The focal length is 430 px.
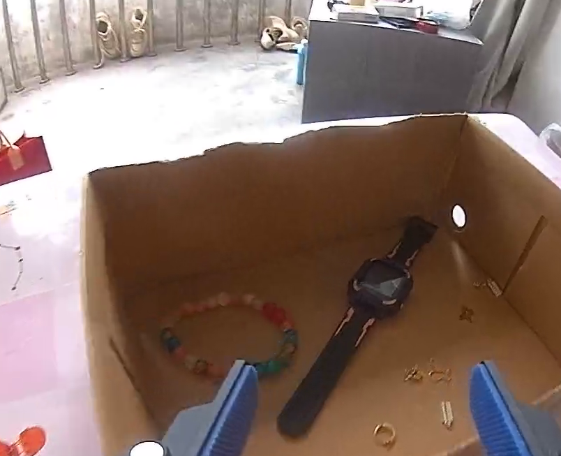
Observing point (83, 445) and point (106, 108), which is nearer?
point (83, 445)

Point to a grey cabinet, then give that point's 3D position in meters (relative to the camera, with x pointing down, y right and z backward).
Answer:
(386,70), at (-0.538, 0.340, -1.346)

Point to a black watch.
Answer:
(358, 314)

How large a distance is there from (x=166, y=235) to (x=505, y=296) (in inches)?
10.59

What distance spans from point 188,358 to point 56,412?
104 mm

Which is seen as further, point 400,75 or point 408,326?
point 400,75

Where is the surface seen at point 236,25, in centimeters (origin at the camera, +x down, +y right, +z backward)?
(-113.6, -28.2, -222.4)

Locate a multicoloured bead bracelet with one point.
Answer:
(233,339)

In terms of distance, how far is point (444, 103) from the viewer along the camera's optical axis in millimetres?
1452

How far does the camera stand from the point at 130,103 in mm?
1737

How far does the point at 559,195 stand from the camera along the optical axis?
24.6 cm

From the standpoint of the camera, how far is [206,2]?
207.7 cm

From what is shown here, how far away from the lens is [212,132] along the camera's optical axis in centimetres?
154.5

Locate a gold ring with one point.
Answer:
(384, 434)

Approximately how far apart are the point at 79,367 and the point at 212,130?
136.5cm

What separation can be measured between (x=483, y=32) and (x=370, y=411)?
160.0 cm

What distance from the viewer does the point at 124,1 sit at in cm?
190.0

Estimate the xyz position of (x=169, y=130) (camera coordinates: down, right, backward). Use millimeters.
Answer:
(-364, -424, -1549)

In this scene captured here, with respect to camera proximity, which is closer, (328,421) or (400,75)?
(328,421)

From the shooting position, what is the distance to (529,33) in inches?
53.05

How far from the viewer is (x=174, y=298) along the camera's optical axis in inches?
12.32

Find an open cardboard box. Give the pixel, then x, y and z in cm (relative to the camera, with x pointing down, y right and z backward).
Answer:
[282, 209], at (-1.3, 0.1, -31.7)
